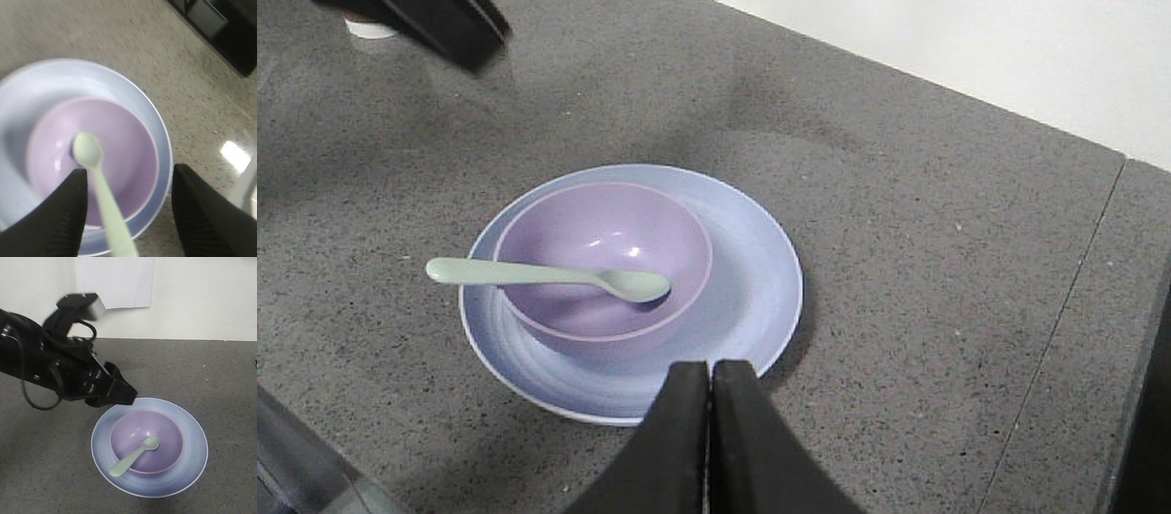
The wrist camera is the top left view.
**Please determine how far apart the spot at pixel [94, 176] and the spoon @ [94, 165] are.
[A] 34mm
[B] 17mm**
B

**I'd like the distance from the camera to the spot at pixel [228, 61].
[A] 267mm
[B] 432mm
[C] 697mm**
B

**Which one is less deep in the scene, the spoon @ [94, 165] or the spot at pixel [175, 119]?
[A] the spot at pixel [175, 119]
[B] the spoon @ [94, 165]**
B

**Which of these is closer to the viewer: the spot at pixel [217, 60] or the spot at pixel [109, 165]?
[A] the spot at pixel [217, 60]
[B] the spot at pixel [109, 165]**
B

